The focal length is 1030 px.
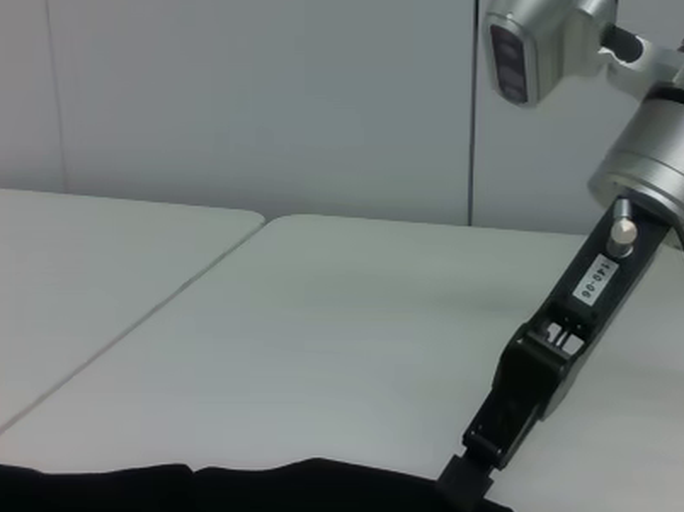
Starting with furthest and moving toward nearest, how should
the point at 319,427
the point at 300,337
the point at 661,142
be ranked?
the point at 300,337
the point at 319,427
the point at 661,142

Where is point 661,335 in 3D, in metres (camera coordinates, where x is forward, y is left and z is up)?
(0.640, -0.192, -0.048)

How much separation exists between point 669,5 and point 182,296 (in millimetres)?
410

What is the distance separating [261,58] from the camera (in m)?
0.864

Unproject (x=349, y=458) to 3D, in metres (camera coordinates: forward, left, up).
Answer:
(0.507, -0.004, -0.098)

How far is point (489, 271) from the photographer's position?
29.39 inches

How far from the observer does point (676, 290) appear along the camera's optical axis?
2.327 feet

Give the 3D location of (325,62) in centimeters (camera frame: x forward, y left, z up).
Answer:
(85.0, 1.3, 16.0)

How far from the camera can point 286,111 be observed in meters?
0.874

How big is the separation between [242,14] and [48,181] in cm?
25.3

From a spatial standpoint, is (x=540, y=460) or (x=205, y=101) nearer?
(x=540, y=460)

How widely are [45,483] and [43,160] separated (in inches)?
21.16

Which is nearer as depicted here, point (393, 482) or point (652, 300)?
point (393, 482)

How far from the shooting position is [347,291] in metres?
0.713

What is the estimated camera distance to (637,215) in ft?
1.391

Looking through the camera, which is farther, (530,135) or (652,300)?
(530,135)

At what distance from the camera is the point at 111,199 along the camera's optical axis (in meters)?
0.922

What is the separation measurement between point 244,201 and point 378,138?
13.7 centimetres

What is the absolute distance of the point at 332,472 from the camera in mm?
473

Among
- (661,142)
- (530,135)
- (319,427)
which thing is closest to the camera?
(661,142)

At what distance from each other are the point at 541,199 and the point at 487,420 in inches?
17.53

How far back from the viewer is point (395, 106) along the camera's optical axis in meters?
0.848

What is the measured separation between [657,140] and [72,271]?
46.0 cm
